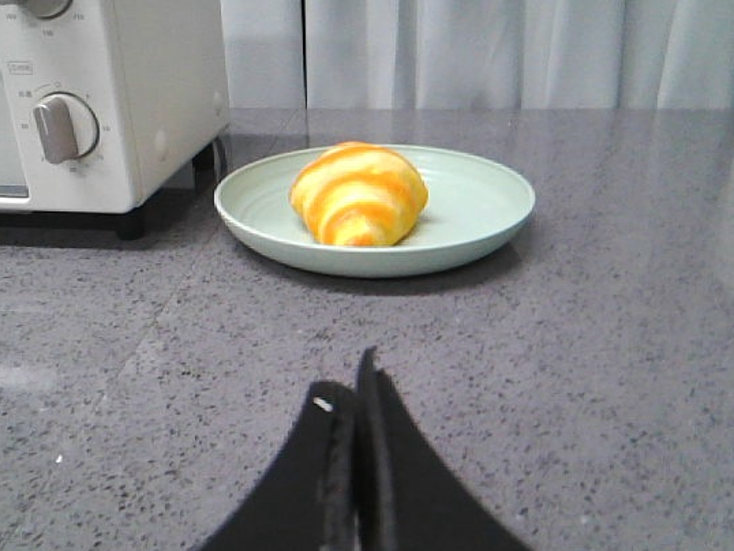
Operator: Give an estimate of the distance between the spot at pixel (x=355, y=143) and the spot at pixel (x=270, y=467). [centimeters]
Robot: 34.1 cm
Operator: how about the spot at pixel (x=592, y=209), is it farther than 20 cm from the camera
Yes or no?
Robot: yes
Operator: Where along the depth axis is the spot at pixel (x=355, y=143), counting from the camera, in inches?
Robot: 16.2 in
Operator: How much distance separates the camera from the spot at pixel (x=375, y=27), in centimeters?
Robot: 70.4 cm
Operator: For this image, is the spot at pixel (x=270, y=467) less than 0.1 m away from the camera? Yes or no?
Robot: yes
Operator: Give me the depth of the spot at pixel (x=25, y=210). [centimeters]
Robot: 38.5 cm
